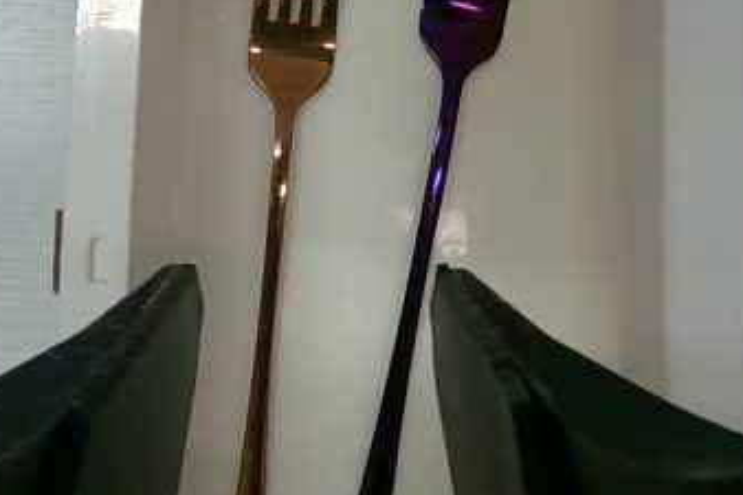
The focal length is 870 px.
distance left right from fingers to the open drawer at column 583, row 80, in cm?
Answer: Right 7.4 cm
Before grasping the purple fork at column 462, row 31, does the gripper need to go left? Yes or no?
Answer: No
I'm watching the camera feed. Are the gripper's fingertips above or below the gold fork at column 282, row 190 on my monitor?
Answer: Below
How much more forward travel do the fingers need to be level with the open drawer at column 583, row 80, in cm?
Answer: 9.2 cm
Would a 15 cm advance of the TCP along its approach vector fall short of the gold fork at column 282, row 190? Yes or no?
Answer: No
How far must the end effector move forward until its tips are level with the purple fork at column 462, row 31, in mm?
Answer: 101 mm
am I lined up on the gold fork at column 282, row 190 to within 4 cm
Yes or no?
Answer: No
